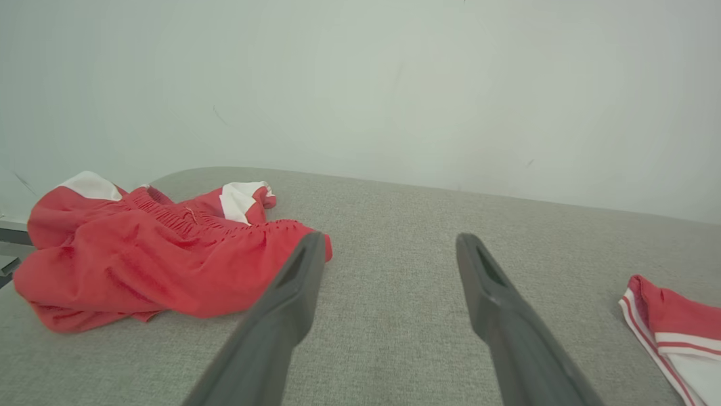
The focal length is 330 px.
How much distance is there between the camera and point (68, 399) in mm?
176

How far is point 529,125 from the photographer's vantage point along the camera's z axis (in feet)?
1.891

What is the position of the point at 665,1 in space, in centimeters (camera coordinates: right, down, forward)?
(47.0, -31.3, 47.9)

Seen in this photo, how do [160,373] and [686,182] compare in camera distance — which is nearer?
[160,373]

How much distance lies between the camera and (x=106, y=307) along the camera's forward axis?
0.204 metres

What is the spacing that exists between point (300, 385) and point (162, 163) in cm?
63.0

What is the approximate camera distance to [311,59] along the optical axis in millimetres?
568

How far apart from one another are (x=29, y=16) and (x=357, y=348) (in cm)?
79.0

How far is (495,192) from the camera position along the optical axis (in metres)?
0.634

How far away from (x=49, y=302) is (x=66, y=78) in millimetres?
609

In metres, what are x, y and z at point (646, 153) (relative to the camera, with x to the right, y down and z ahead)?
(0.535, -0.095, 0.573)

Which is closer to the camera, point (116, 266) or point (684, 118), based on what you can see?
point (116, 266)

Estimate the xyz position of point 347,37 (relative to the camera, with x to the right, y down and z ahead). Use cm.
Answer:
(-1.9, -26.6, 54.8)

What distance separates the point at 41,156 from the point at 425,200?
2.614ft

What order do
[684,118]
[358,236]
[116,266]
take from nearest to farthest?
1. [116,266]
2. [358,236]
3. [684,118]

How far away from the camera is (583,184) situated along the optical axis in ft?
1.998

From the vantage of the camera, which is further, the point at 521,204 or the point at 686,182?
the point at 686,182

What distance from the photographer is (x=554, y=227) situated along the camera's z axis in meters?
0.360

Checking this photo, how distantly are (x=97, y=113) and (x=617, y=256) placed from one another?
856mm

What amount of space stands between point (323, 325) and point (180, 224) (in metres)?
0.143

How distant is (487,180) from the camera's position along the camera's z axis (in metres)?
0.625

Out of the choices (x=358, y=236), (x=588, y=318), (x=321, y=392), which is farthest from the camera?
(x=358, y=236)

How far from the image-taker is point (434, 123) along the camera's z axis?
59.0 cm
